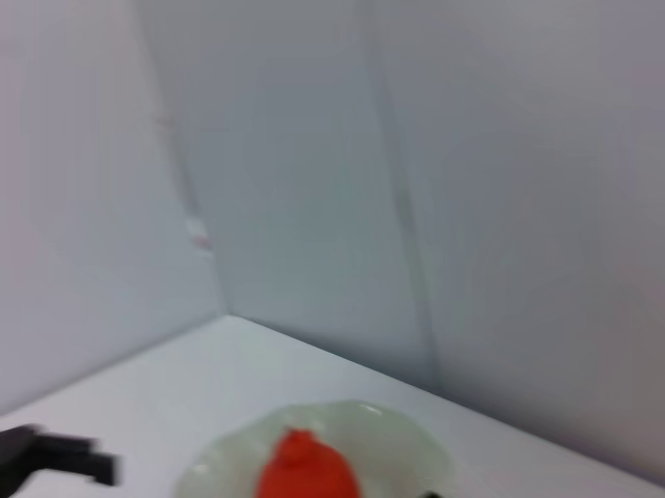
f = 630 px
(1) Identify the one closer to the camera: the surface at (409, 44) or the surface at (309, 218).
Solution: the surface at (409, 44)
(2) Please report the distance between the lens and the surface at (325, 251).
Solution: approximately 74.0 cm
(3) From where the camera stands, is the surface at (409, 292) or the surface at (487, 70) closer?
Solution: the surface at (487, 70)
(4) Is the surface at (618, 476) less than 100 cm out from the lens? (Y/N)
Solution: Y
(5) How far does the camera sit from the surface at (464, 147)?
Solution: approximately 53.3 cm
